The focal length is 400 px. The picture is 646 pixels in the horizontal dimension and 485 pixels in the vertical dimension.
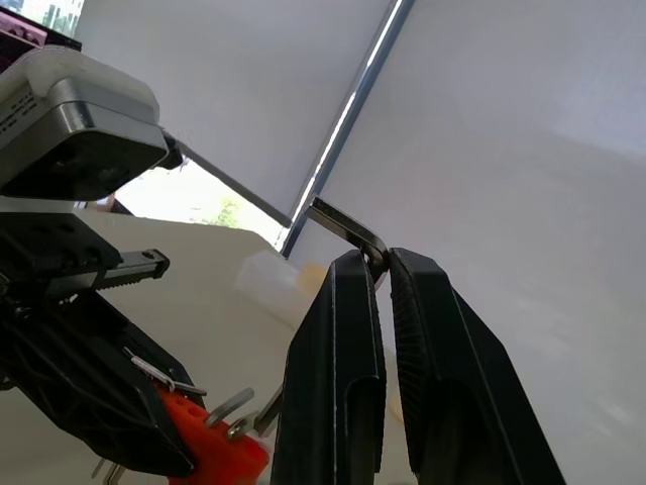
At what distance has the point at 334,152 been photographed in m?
0.984

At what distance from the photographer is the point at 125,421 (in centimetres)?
11.1

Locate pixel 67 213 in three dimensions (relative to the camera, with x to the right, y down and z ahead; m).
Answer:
(-0.100, -0.011, 0.158)

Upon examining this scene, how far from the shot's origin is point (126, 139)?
125 mm

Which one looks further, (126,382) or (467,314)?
(126,382)

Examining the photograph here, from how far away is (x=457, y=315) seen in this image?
0.227 feet

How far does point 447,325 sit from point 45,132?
117 mm

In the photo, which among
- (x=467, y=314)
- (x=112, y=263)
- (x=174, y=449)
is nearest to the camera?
(x=467, y=314)

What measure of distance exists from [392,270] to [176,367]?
0.092m

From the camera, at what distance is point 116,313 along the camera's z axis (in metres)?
0.148

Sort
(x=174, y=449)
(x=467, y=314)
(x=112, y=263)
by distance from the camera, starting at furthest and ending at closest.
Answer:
(x=112, y=263) → (x=174, y=449) → (x=467, y=314)

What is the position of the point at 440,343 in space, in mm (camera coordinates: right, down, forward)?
(20, 16, 64)

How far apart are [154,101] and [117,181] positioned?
0.109 feet

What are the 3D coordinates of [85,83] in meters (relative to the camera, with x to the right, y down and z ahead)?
(-0.068, -0.046, 0.115)

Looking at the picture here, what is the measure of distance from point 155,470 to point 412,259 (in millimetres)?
97

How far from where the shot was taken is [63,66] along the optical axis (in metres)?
0.111

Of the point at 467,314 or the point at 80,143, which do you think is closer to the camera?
the point at 467,314

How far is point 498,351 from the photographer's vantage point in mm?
65

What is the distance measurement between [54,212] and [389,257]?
130mm

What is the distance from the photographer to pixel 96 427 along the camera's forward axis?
11.3cm

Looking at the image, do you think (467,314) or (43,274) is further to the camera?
(43,274)

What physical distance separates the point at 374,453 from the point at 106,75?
0.427 ft

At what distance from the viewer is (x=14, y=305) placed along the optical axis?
4.67 inches
